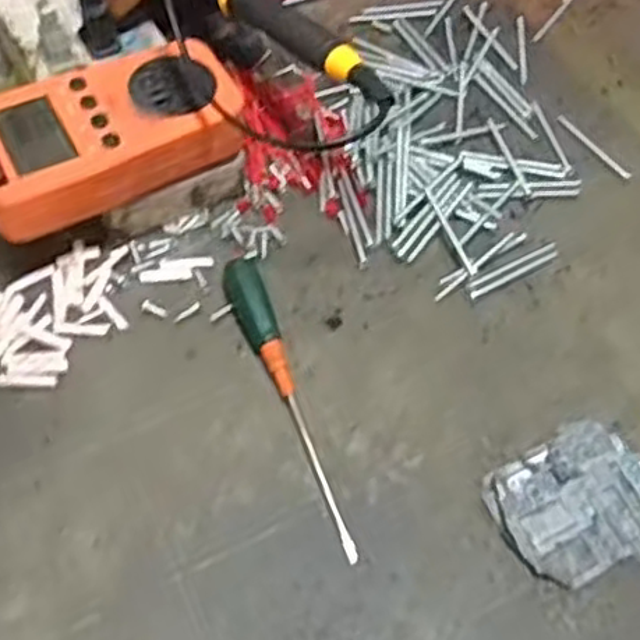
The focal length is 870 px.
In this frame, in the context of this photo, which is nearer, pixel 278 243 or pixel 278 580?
pixel 278 580

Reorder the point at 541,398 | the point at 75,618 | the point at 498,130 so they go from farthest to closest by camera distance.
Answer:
1. the point at 498,130
2. the point at 541,398
3. the point at 75,618

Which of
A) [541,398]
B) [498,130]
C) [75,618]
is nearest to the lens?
[75,618]

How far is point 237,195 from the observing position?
1.507ft

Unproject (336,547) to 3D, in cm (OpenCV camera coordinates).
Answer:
(0.7, 9.2, 37.5)

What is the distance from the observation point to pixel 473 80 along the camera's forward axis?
1.707 feet

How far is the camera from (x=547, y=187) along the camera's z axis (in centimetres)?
47.8

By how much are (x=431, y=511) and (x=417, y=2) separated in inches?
13.43

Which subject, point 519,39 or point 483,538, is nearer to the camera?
point 483,538

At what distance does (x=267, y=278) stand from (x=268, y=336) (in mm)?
41

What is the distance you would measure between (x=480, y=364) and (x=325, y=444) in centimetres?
8.5

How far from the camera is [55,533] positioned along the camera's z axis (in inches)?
14.58

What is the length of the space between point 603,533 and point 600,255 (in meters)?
0.15

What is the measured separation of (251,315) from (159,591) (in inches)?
4.92

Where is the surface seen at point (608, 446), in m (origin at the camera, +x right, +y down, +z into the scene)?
(0.131, 0.056, 0.406)

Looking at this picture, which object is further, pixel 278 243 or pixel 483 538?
pixel 278 243

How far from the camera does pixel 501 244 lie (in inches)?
17.90

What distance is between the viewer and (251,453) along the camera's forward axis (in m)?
0.39

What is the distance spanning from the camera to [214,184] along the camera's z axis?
0.45 m

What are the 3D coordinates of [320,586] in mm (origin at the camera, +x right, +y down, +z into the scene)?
(0, 105, 366)

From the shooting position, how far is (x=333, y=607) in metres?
0.36

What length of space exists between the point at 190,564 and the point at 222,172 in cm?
18.9

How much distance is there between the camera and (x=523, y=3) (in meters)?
0.58
